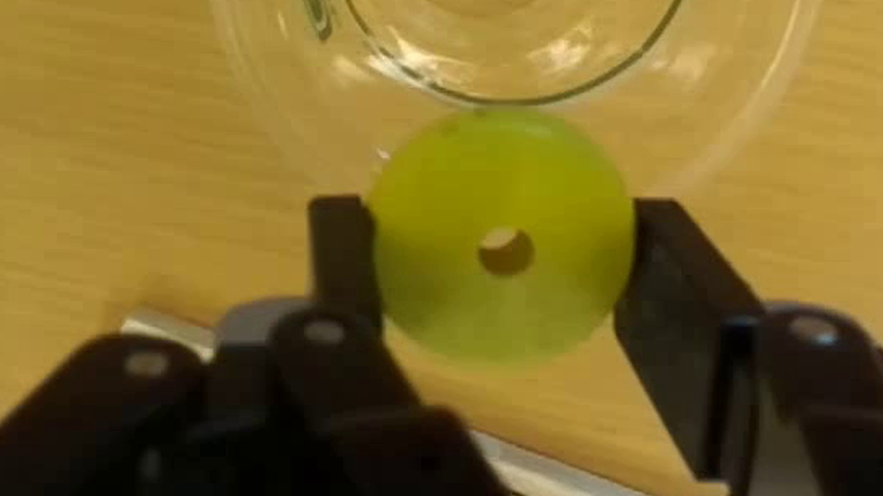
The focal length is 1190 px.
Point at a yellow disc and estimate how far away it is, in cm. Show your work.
Pixel: (503, 195)
Edge pixels: (485, 111), (525, 362)
Span in pixels = √((525 − 485)² + (362 − 111)²) = 254 px
True span ≈ 3.5 cm
Depth = focal length × true span ÷ span in pixels = 1190 × 3.5 ÷ 254 = 16.4 cm
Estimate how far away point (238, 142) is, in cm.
31.1
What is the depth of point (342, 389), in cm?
11.5
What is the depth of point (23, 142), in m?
0.318
